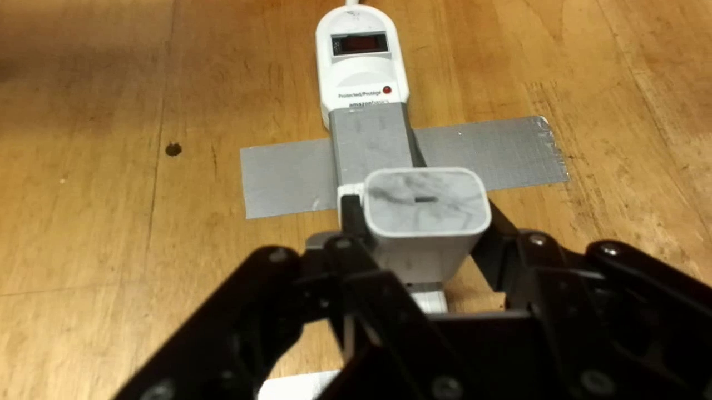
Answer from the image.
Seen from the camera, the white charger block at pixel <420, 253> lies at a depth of 146 mm.
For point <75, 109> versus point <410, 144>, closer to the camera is point <410, 144>.
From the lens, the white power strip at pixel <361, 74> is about 232 mm away.
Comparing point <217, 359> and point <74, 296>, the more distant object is point <74, 296>.
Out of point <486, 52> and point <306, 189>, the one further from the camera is point <486, 52>.
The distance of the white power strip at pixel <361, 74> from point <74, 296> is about 193 mm.
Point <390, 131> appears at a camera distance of 219 mm.
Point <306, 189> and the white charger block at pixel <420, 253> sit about 107 mm from each other.
